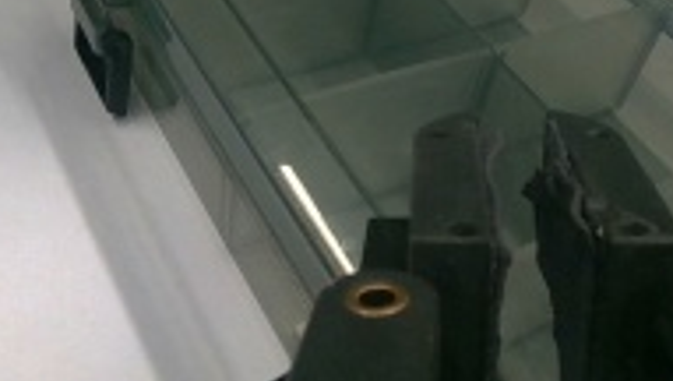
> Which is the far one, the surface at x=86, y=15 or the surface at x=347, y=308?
The surface at x=86, y=15
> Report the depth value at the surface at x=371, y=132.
Approx. 6.6 in
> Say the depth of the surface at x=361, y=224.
Approx. 5.1 in
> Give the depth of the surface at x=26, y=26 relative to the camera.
Approx. 8.5 in
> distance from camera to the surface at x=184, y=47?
Approx. 6.1 in
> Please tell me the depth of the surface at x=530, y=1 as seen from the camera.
Approx. 9.6 in
